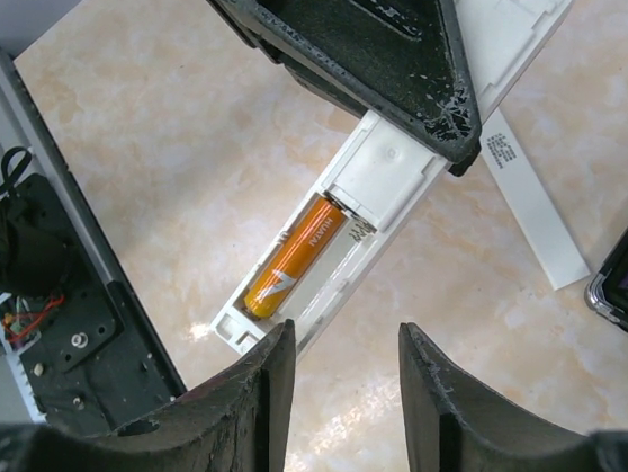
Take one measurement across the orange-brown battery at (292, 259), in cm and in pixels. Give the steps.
True span ≈ 4.3 cm
Endpoints: (251, 314), (335, 204)
Span in pixels = √((335 − 251)² + (314 − 204)²) = 138 px
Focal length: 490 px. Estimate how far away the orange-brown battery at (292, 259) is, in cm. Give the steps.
Depth = focal length × true span / span in pixels = 490 × 4.3 / 138 = 15.3 cm
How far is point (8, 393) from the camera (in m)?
0.443
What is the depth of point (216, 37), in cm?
47.1
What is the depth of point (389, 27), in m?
0.137
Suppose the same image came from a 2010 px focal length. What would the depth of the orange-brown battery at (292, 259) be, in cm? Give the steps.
Depth = focal length × true span / span in pixels = 2010 × 4.3 / 138 = 62.6 cm
